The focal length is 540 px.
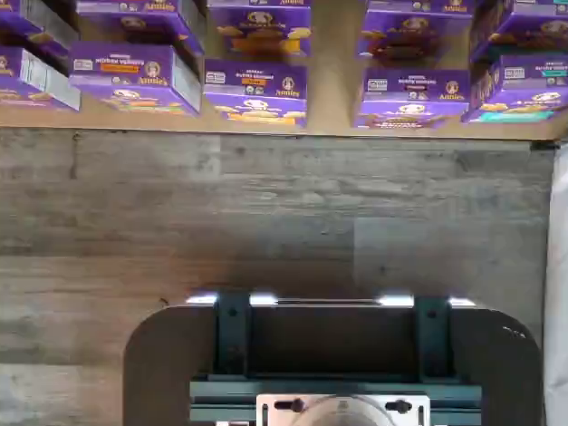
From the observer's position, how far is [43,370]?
1023 millimetres

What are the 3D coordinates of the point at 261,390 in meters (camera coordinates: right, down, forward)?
(-0.025, 0.197, 0.605)

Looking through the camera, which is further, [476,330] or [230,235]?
[230,235]

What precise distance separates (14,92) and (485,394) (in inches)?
31.25

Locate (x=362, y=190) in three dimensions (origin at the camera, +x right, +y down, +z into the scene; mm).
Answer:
(145, -41, 999)

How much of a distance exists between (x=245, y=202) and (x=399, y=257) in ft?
0.992

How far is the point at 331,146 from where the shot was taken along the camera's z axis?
100.2cm

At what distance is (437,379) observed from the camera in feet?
1.995

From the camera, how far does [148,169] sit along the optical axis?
1018 mm

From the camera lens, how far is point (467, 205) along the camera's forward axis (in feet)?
3.247

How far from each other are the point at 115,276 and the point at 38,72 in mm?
387

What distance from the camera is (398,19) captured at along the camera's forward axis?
75.8 centimetres

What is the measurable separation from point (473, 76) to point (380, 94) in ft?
0.741

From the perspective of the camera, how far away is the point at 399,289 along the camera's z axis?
993 millimetres

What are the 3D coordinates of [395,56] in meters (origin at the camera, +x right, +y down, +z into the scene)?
(0.185, -0.258, 0.912)

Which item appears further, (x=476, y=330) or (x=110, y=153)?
(x=110, y=153)

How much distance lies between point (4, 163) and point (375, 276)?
2.356ft

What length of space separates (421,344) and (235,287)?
452mm

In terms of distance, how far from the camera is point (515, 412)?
64.8 cm

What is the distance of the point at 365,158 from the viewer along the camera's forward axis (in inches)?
39.34
